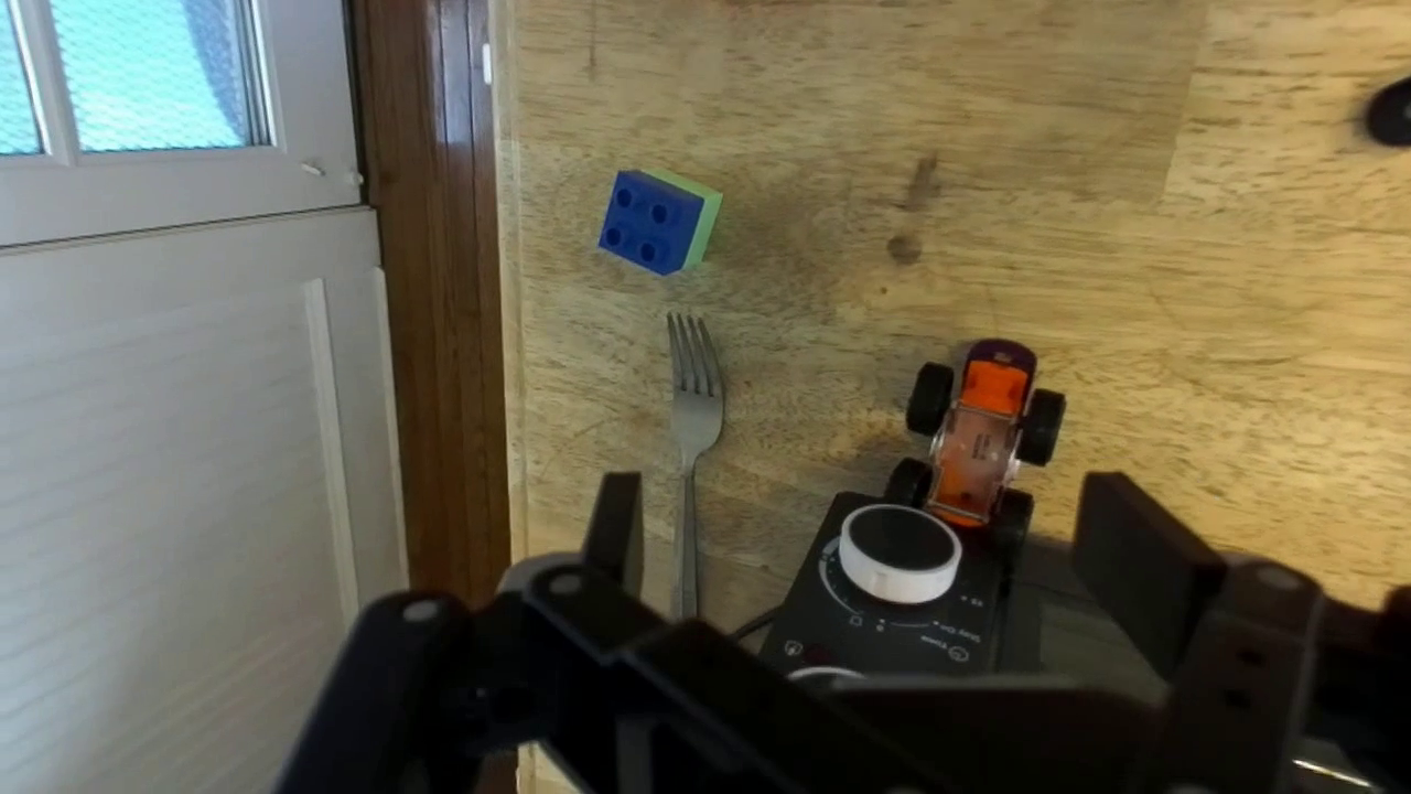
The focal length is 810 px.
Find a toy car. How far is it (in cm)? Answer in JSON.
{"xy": [992, 426], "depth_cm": 30.8}
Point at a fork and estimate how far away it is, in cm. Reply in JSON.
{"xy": [698, 387], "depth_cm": 38.0}
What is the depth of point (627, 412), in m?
0.40
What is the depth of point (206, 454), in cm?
137.2
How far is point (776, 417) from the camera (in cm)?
37.3
